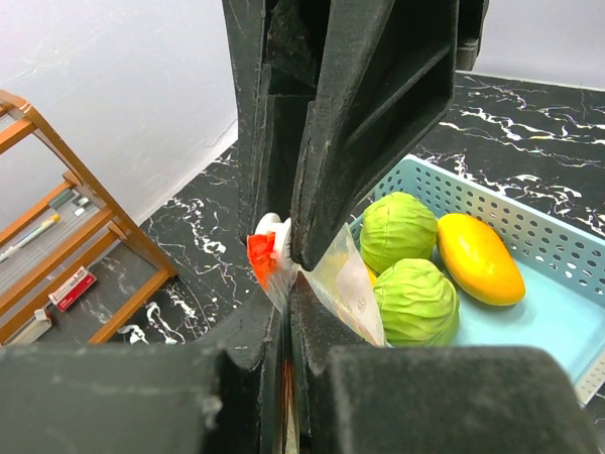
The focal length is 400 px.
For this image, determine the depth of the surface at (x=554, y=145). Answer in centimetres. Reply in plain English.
Measured from the camera, the surface at (x=554, y=145) is 56.1 centimetres away.
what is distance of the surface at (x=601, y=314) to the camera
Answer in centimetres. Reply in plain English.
The surface at (x=601, y=314) lies at roughly 39.8 centimetres from the camera.
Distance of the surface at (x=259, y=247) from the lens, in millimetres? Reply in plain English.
Relative to the camera, the surface at (x=259, y=247) sits at a depth of 108 millimetres.
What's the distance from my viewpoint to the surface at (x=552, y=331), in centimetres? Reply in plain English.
The camera is separated from the surface at (x=552, y=331) by 40.1 centimetres.
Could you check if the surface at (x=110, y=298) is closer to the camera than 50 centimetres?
No
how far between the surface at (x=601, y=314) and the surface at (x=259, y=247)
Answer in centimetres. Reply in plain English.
From the surface at (x=601, y=314) to the surface at (x=259, y=247) it is 43.3 centimetres.
